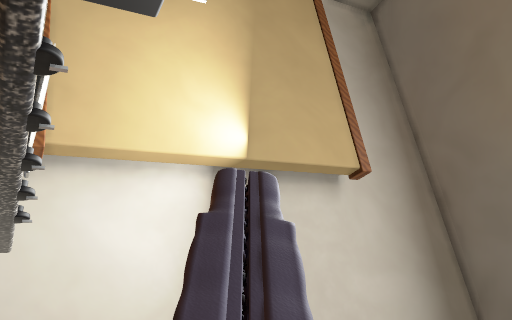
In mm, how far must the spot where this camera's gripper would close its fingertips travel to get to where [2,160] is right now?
585

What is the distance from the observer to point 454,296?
84.88 inches

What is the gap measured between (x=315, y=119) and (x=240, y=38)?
19.77 inches

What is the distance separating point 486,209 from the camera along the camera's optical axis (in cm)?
216.5

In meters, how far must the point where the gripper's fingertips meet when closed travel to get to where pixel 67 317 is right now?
1.35

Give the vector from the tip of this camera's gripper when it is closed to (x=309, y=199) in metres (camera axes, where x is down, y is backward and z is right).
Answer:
(0.170, -1.803, 0.250)

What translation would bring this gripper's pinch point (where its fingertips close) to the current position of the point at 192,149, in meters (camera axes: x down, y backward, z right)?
(-0.050, -1.396, -0.227)

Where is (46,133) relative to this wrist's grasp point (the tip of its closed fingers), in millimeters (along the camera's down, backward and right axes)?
(-94, -1161, -645)

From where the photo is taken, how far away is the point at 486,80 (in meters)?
2.21

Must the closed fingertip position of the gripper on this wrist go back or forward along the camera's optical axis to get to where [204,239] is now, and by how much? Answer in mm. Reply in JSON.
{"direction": "back", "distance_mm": 53}

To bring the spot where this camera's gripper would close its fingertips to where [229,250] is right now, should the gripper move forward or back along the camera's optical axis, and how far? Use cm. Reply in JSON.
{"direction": "back", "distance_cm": 5.7}

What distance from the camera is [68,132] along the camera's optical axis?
1365 millimetres

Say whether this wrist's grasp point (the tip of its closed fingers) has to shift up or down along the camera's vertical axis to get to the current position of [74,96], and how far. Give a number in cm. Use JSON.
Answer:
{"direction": "up", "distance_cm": 22.3}

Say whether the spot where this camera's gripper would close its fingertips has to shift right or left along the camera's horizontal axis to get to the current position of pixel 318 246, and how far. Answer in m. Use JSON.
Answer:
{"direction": "right", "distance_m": 0.278}

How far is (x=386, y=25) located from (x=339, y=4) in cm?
34.2

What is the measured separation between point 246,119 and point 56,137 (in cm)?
72.3

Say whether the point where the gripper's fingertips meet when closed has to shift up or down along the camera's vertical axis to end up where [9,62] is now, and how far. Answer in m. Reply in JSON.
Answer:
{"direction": "up", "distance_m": 0.112}

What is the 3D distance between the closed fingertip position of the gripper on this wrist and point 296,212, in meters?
1.76

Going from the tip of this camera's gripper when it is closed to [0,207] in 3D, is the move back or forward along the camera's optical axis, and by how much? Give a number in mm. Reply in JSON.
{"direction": "forward", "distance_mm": 611}

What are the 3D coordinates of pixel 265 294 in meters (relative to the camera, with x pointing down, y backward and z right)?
(0.030, -0.097, 0.002)
